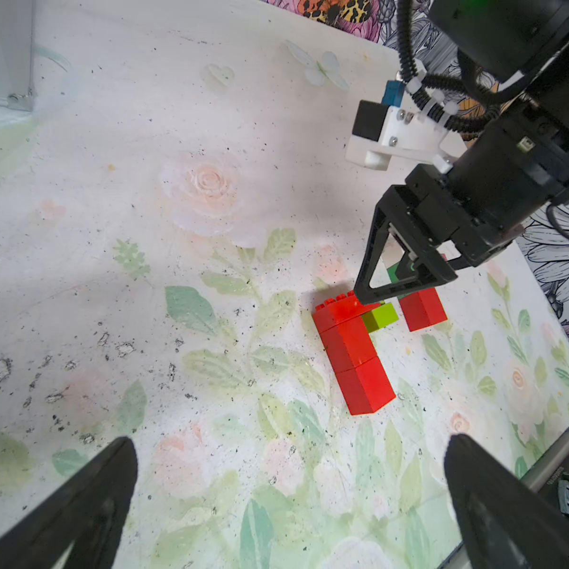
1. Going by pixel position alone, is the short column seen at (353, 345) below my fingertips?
No.
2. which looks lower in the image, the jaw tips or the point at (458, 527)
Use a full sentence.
In the image, the point at (458, 527) appears lower than the jaw tips.
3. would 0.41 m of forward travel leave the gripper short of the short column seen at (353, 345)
No
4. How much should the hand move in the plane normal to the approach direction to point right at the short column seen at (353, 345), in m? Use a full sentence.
The alignment correction needed for the short column seen at (353, 345) in the tool frame is 0.053 m right and 0.097 m down.
